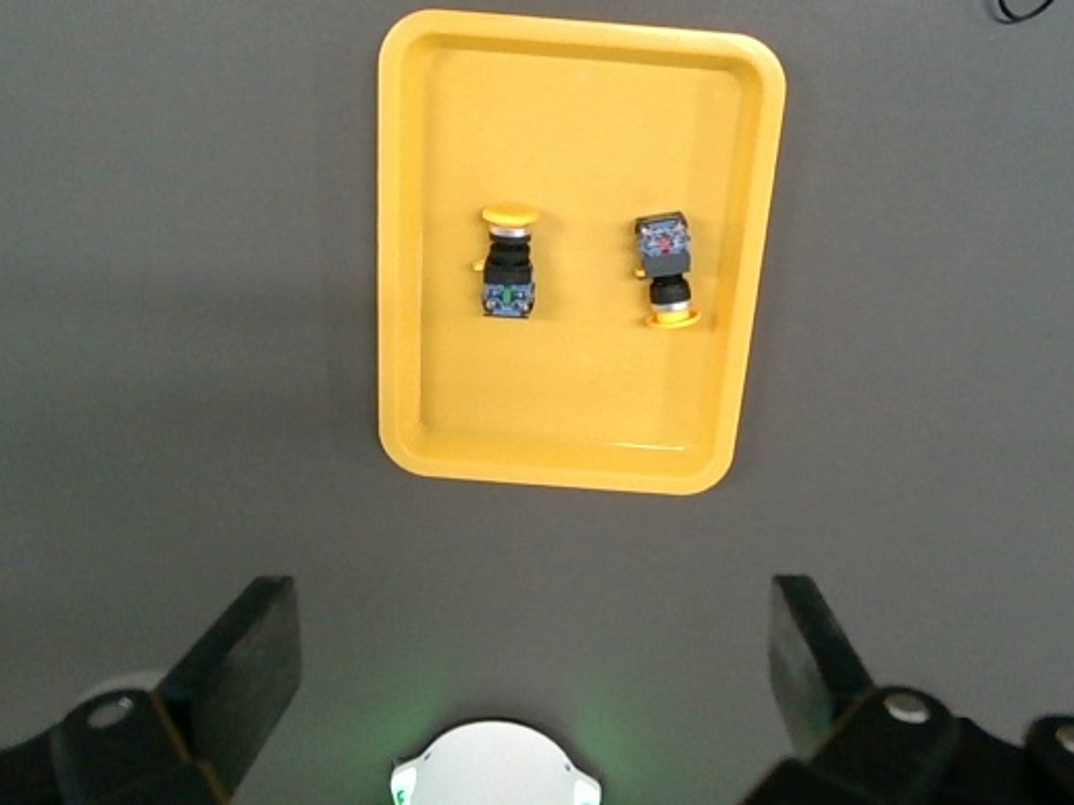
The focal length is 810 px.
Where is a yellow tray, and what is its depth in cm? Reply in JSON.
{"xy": [600, 125], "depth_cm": 55.8}
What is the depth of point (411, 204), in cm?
56.4
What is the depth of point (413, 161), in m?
0.557
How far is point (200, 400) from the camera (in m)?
0.631
